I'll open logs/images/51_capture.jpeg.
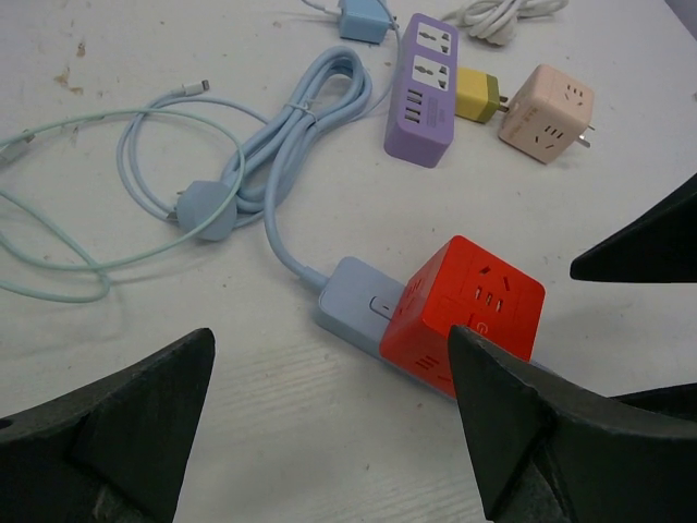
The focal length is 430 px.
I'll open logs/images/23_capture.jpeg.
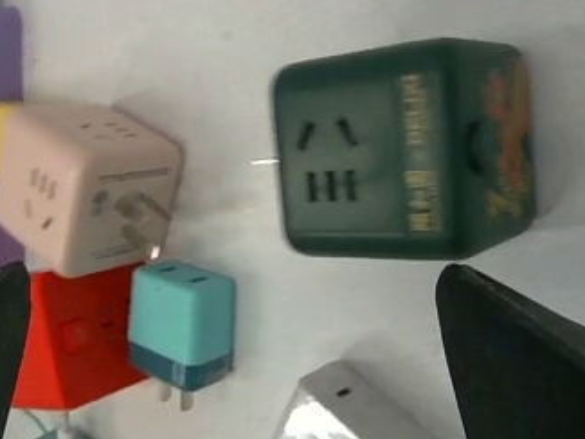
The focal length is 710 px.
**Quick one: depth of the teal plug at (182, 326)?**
284 mm.

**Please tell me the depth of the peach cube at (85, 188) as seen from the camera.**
271 mm.

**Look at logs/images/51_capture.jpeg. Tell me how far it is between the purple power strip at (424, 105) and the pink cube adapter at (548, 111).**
108 mm.

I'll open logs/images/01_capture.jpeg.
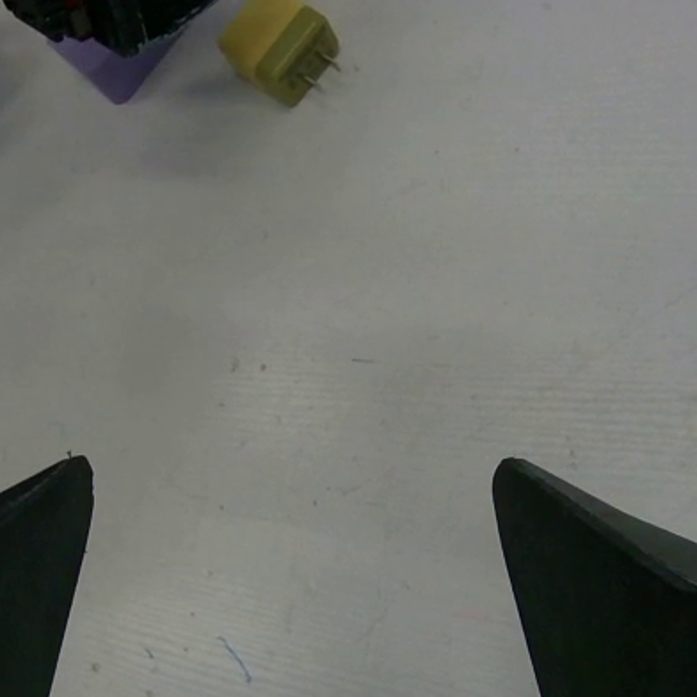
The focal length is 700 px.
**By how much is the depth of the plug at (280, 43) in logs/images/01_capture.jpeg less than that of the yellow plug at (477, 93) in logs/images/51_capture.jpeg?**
55 mm.

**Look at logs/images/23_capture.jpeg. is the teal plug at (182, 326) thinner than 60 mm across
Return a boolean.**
True

